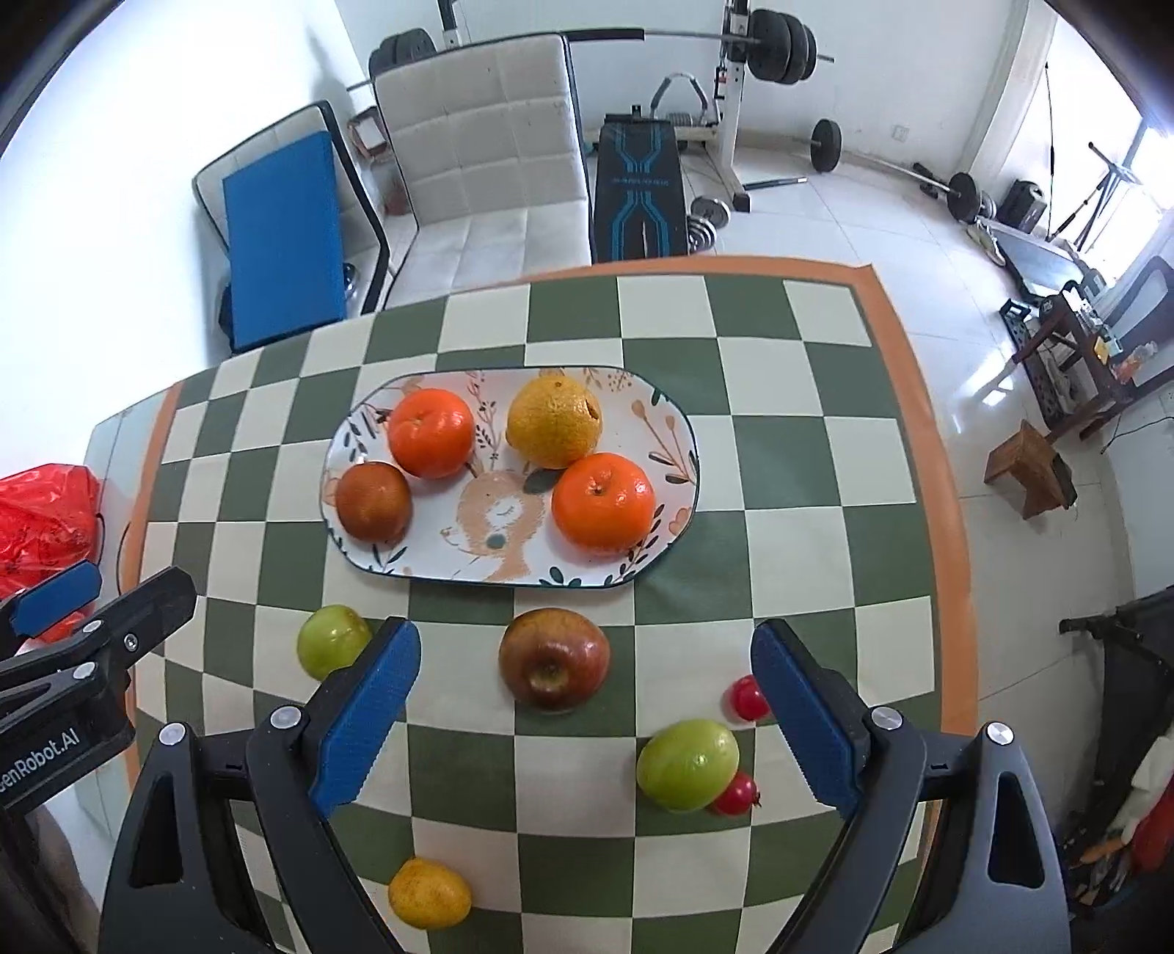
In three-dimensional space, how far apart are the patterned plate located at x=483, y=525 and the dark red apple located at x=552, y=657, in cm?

12 centimeters

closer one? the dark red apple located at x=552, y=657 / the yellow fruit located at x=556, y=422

the dark red apple

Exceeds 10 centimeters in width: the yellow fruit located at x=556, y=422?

no

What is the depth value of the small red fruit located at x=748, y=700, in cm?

25 centimeters

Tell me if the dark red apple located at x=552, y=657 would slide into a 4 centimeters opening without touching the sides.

no

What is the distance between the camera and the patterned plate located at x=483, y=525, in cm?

31 centimeters

